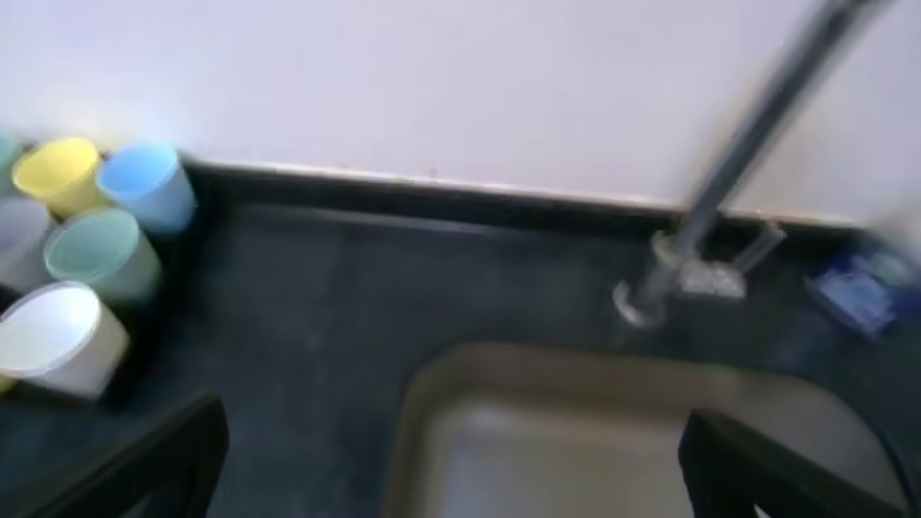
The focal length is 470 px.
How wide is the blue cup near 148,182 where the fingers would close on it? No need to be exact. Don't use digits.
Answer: seven centimetres
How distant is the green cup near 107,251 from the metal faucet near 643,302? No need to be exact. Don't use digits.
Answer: fifty centimetres
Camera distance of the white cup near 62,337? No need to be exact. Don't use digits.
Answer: thirty-seven centimetres
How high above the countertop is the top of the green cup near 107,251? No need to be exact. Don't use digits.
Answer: nine centimetres
